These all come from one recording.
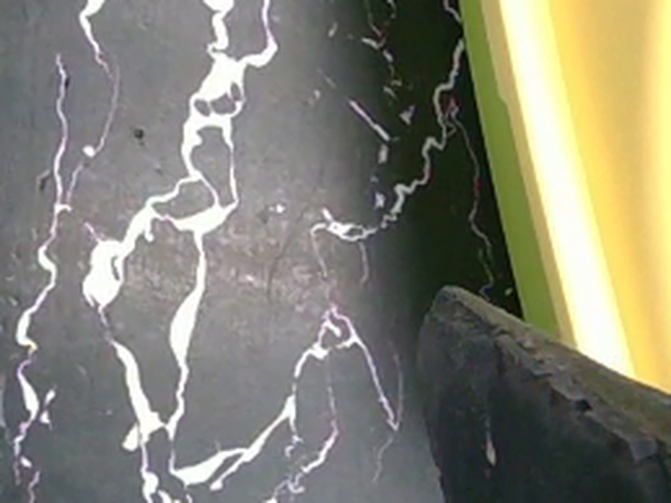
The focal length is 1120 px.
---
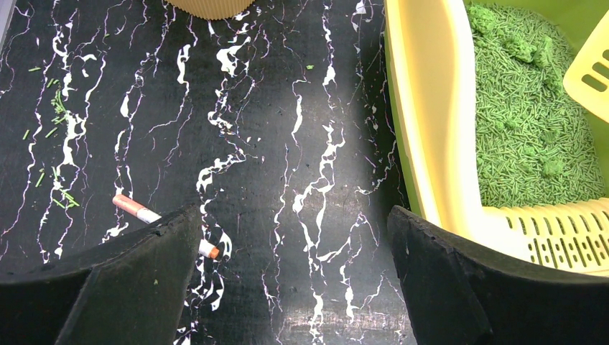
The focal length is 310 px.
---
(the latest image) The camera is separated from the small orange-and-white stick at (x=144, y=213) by 32.2 cm.
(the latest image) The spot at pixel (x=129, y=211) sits 32.2 cm from the camera.
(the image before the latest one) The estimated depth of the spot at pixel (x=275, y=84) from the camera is 35.7 cm.
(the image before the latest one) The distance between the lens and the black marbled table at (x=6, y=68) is 33.4 cm.
